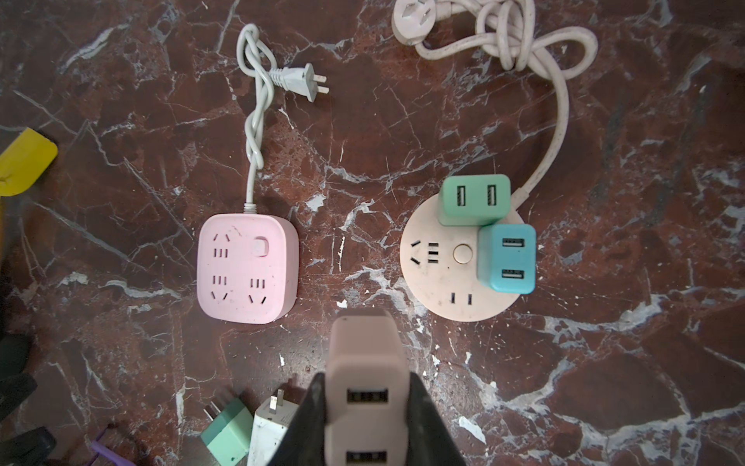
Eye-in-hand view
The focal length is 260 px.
Put a dot at the midpoint of the green charger located at <226, 435> and the green two-pin plug located at <474, 196>: is the green charger located at <226, 435> to the dot's right or left?
left

With image x growing to the right, if the target is the green two-pin plug located at <474, 196> and the gripper is at the green charger located at <226, 435>, is the error (target x minus gripper x) positive or negative?
positive

